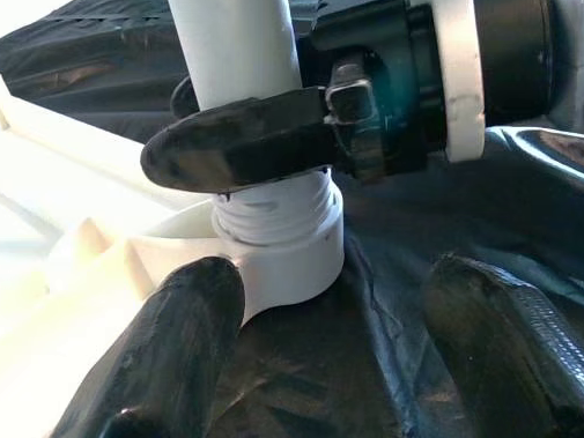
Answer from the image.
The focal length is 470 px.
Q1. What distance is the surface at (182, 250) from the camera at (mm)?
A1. Maybe 151 mm.

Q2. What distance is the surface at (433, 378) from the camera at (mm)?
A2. Maybe 144 mm.

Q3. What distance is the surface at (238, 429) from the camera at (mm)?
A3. Maybe 143 mm.

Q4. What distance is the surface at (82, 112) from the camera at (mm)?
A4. Maybe 331 mm.

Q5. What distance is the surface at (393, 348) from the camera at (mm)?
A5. Maybe 155 mm.

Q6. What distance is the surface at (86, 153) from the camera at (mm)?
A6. Maybe 258 mm.

